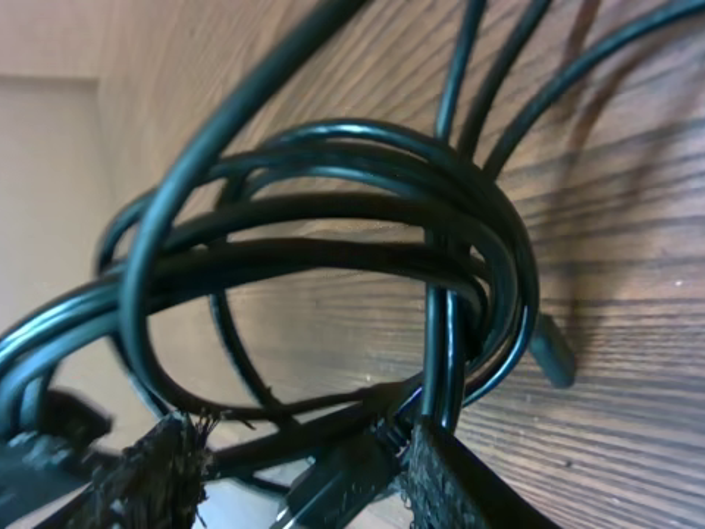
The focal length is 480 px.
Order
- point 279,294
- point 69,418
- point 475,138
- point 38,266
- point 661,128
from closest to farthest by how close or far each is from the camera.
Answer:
1. point 69,418
2. point 661,128
3. point 475,138
4. point 279,294
5. point 38,266

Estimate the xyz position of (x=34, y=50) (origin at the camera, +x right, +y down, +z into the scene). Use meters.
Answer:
(-0.473, -0.319, 0.663)

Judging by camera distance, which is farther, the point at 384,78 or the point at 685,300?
the point at 384,78

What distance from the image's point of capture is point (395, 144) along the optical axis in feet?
0.341

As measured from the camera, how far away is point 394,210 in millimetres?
96

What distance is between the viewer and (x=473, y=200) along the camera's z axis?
0.338 ft

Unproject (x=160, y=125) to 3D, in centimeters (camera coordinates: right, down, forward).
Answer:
(-20.5, -14.8, 49.1)

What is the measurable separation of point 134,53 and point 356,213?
567 millimetres

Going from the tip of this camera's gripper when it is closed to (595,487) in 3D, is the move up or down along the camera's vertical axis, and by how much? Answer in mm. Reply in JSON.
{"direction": "down", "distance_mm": 33}

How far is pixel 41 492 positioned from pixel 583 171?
15.1cm

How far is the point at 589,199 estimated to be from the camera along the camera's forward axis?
13.6 centimetres

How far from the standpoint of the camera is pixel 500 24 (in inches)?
5.86

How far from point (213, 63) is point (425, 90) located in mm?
225

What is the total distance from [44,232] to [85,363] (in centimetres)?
23.8

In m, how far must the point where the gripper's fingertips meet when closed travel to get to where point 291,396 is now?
0.236

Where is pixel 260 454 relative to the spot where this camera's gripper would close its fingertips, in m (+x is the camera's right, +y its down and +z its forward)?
(-0.012, 0.008, 0.010)

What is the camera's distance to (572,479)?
6.14 inches

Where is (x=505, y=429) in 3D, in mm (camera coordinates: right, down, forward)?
(54, 59, 174)

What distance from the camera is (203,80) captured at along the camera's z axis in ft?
1.196

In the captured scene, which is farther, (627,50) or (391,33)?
(391,33)

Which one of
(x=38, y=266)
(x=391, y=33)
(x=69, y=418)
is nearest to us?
(x=69, y=418)

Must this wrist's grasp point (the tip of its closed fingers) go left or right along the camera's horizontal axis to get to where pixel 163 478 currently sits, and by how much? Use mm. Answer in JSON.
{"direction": "left", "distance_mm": 19}

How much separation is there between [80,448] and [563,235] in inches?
5.30

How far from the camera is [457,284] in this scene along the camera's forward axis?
0.334 ft

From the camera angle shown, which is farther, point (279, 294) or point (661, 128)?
point (279, 294)

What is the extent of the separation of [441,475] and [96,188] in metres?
0.908

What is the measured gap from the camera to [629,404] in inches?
5.40
